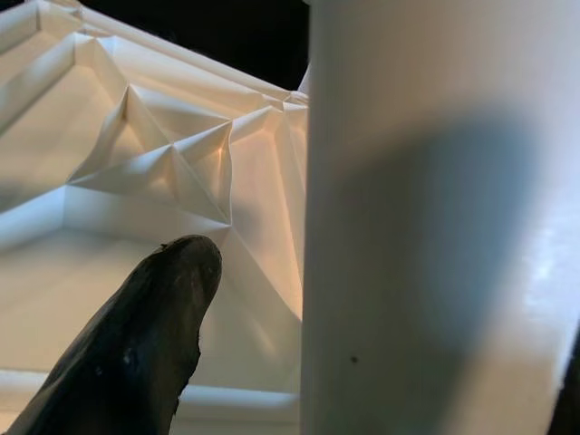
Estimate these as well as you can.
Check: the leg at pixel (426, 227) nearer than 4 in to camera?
Yep.
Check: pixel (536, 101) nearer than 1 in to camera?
Nope.
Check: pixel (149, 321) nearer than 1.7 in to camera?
Nope.
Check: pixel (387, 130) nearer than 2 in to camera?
Nope.
